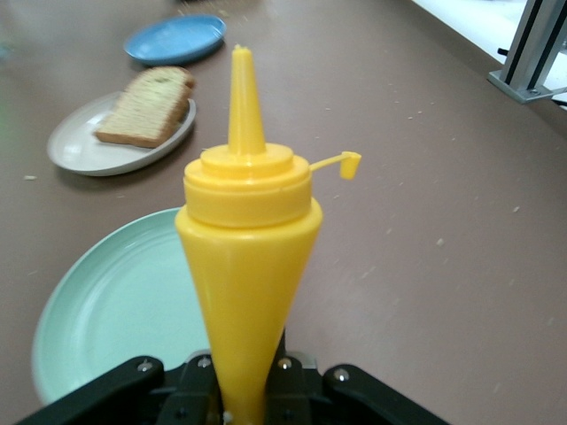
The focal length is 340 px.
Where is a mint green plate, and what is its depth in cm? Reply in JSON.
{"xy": [125, 305], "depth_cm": 30.5}
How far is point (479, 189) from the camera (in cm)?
35.0
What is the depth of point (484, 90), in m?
0.467
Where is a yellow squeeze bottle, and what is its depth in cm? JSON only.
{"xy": [249, 220], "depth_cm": 8.2}
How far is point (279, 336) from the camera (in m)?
0.104
